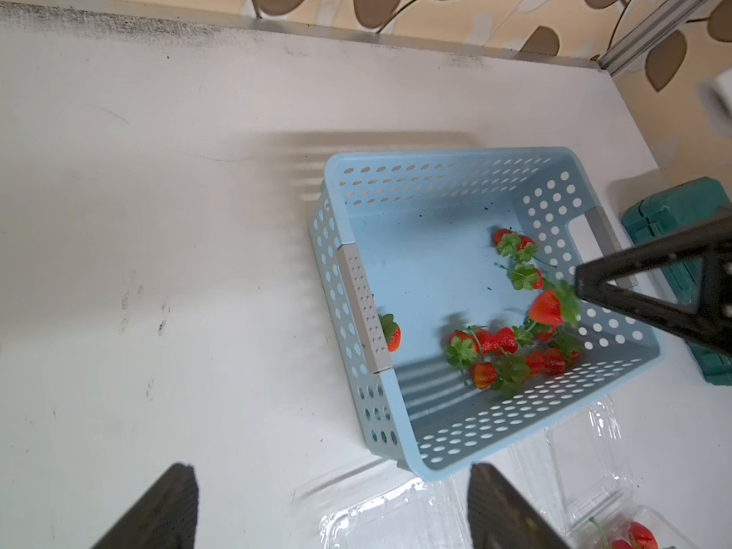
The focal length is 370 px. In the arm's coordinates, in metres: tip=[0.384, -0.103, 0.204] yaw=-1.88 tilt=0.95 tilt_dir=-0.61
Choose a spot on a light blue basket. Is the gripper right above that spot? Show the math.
Light blue basket: at (410, 211)
Where the gripper would land: (228, 461)
Gap right in the image ≈ 0.158 m
Gap up in the image ≈ 0.216 m
Image right, in the arm's axes = (cos(yaw), sin(yaw)) = (cos(-1.88), sin(-1.88)) = (-0.304, -0.953)
Image up, in the arm's axes = (-sin(yaw), cos(yaw)) = (0.953, -0.304)
Move = gap right * image right + gap up * image up = 0.158 * (-0.304, -0.953) + 0.216 * (0.953, -0.304) = (0.158, -0.216) m
Target = tip + move = (0.384, -0.103) + (0.158, -0.216) = (0.542, -0.319) m
Length of the move = sqrt(0.158^2 + (-0.216)^2) = 0.268 m
Lined up (within 0.02 m)? 0.268 >= 0.02, so no
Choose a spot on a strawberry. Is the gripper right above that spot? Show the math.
Strawberry: at (485, 373)
Where the gripper would land: (228, 461)
Gap right in the image ≈ 0.218 m
Gap up in the image ≈ 0.066 m
Image right, in the arm's axes = (cos(yaw), sin(yaw)) = (cos(-1.88), sin(-1.88)) = (-0.304, -0.953)
Image up, in the arm's axes = (-sin(yaw), cos(yaw)) = (0.953, -0.304)
Move = gap right * image right + gap up * image up = 0.218 * (-0.304, -0.953) + 0.066 * (0.953, -0.304) = (-0.003, -0.228) m
Target = tip + move = (0.384, -0.103) + (-0.003, -0.228) = (0.381, -0.331) m
Length of the move = sqrt((-0.003)^2 + (-0.228)^2) = 0.228 m
Lined up (within 0.02 m)? 0.228 >= 0.02, so no
